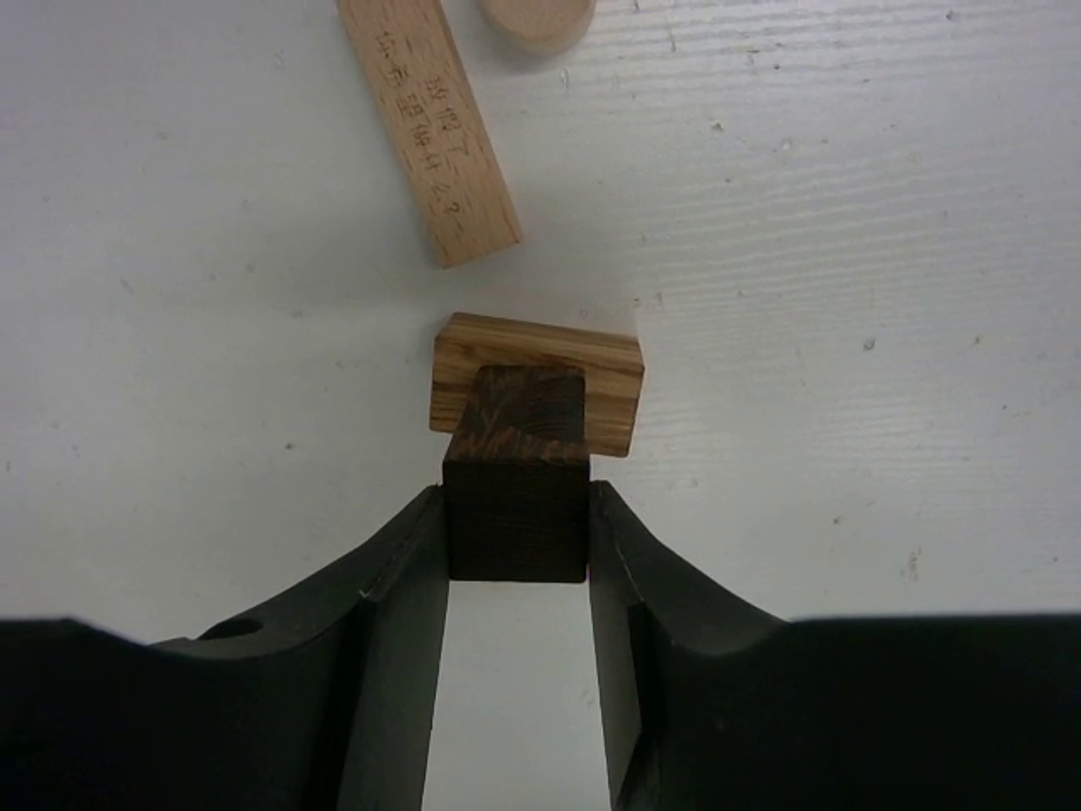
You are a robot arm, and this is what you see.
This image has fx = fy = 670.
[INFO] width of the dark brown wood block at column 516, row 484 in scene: 30 millimetres
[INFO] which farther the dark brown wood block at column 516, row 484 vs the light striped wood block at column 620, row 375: the light striped wood block
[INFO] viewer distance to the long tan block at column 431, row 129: 180 millimetres
